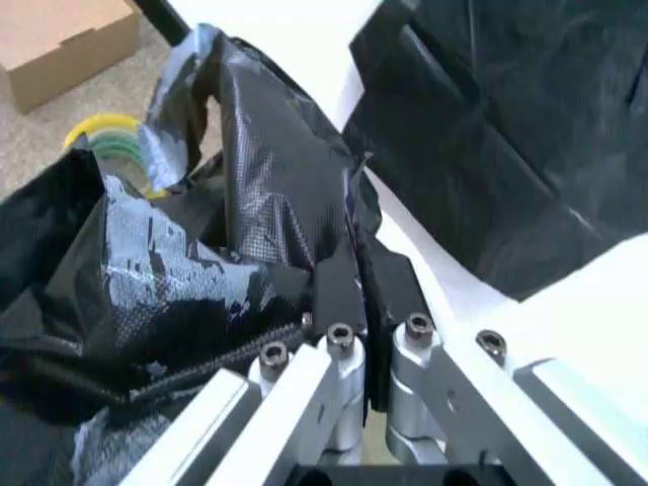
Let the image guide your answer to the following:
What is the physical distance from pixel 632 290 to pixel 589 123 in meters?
0.23

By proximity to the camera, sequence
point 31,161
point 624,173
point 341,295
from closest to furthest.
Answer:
1. point 341,295
2. point 624,173
3. point 31,161

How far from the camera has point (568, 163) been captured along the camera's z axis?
316 mm

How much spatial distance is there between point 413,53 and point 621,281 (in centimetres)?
35.0

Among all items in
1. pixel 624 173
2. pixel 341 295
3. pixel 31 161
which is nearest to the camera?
pixel 341 295

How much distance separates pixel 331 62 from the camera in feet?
1.58

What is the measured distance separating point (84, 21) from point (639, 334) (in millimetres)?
824

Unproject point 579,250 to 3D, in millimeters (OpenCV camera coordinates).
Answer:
(303, 4, 377)

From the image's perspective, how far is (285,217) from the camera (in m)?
0.14

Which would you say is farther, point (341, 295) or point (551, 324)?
point (551, 324)

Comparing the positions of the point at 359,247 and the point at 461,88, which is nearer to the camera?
the point at 359,247

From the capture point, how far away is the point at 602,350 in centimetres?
45.6

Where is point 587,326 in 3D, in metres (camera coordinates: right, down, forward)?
(0.375, 0.085, 0.452)

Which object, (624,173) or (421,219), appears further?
(421,219)

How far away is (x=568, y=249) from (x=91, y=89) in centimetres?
67.3

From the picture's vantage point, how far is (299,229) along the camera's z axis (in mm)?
141

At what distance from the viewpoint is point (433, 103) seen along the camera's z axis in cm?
34.3

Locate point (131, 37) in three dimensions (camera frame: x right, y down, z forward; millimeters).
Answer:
(-304, -251, 523)

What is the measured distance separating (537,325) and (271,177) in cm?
50.4

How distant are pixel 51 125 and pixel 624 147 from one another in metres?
0.67

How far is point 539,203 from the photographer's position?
0.35 m

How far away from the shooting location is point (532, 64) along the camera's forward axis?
289 millimetres

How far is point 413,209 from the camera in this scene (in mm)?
425
